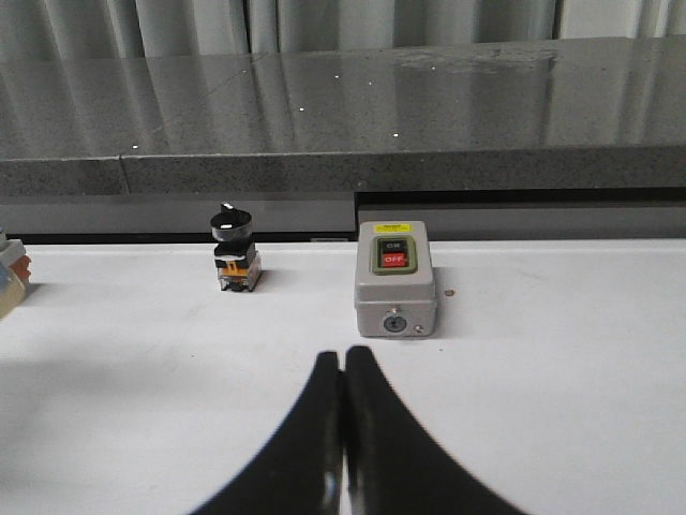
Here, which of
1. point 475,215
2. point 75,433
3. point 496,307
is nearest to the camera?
point 75,433

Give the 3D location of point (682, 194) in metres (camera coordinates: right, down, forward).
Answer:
(0.308, -0.045, 0.479)

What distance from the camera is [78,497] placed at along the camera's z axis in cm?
29.2

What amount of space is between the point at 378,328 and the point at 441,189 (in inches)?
6.43

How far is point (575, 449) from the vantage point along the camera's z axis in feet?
0.99

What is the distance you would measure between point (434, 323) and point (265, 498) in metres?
0.36

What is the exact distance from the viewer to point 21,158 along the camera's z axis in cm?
52.0

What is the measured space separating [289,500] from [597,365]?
349 millimetres

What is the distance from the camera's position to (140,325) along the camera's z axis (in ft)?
1.41

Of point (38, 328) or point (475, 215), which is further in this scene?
point (475, 215)

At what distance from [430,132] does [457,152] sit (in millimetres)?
62

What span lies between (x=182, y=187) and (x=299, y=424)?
462 mm

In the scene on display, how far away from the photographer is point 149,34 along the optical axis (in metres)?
1.07

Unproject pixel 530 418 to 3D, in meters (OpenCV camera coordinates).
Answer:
(0.115, 0.105, 0.321)

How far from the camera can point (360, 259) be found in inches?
15.95

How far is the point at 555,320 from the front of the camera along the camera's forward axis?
0.40 m

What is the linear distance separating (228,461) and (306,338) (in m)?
0.12

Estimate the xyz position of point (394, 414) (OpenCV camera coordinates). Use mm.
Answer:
(9, 27, 84)

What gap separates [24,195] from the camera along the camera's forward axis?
534 mm

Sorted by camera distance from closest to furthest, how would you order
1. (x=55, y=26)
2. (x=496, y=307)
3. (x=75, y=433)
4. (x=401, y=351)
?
(x=75, y=433), (x=401, y=351), (x=496, y=307), (x=55, y=26)

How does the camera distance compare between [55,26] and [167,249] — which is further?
[55,26]

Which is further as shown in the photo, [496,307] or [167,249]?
[167,249]

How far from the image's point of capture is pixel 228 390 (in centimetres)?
36.0
